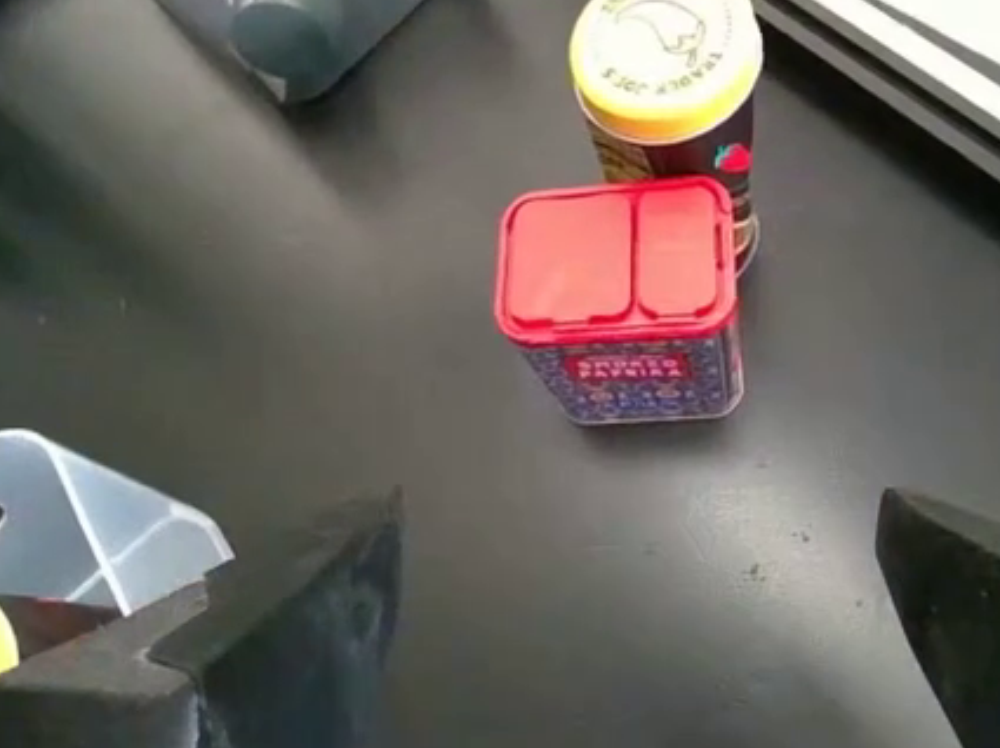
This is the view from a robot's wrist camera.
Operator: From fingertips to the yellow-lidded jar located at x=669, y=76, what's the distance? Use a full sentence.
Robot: Measured from the fingertips, the yellow-lidded jar located at x=669, y=76 is 12.9 centimeters away.
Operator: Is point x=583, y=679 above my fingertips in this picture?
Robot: No.
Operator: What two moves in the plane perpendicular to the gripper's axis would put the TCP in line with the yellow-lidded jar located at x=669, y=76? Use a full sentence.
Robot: To center the yellow-lidded jar located at x=669, y=76 on the tool axis, the gripper moves 1.3 centimeters right and 6.1 centimeters up.
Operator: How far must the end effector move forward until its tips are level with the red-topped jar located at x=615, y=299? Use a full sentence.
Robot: The fingertips would draw level with the red-topped jar located at x=615, y=299 after a forward move of 10.3 centimeters.
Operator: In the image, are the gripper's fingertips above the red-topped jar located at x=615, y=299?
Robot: No.
